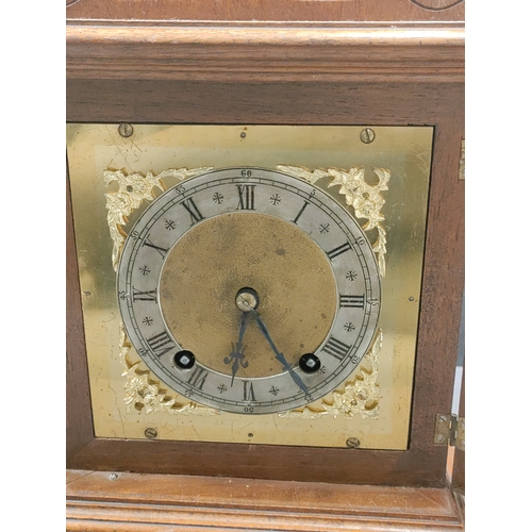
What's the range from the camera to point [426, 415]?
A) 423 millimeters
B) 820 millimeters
A

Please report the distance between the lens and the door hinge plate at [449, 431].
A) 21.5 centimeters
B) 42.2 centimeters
B

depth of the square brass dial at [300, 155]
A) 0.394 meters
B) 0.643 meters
A

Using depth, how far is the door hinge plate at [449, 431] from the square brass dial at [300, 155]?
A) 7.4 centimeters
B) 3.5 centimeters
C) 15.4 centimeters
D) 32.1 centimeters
C

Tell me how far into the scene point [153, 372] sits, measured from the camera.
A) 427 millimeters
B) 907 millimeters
A

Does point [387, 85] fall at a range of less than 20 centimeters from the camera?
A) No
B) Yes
A

